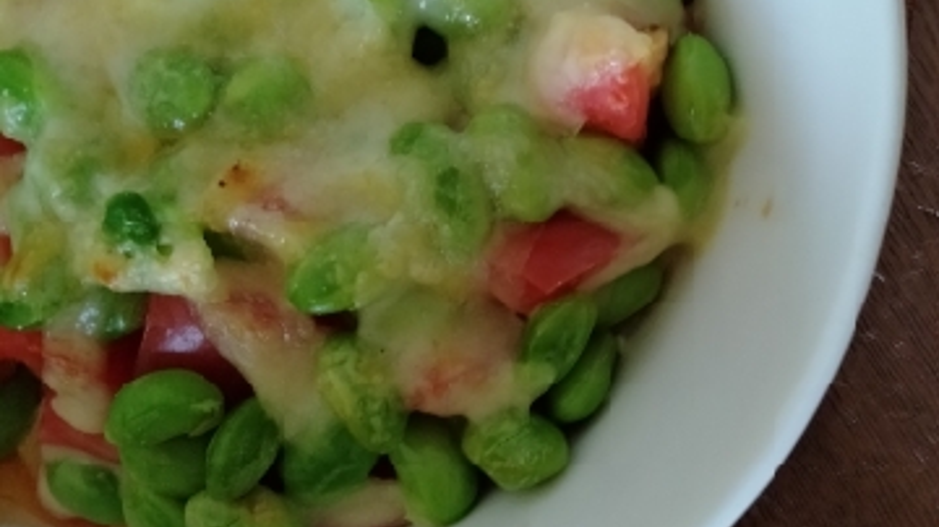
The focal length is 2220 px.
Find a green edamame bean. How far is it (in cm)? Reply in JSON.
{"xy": [447, 189], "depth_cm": 29.0}
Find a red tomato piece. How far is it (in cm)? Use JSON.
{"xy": [549, 259], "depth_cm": 29.6}
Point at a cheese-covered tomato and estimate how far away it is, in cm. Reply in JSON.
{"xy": [596, 71], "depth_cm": 29.1}
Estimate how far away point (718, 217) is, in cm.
29.3
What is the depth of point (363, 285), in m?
0.290
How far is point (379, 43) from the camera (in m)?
0.301
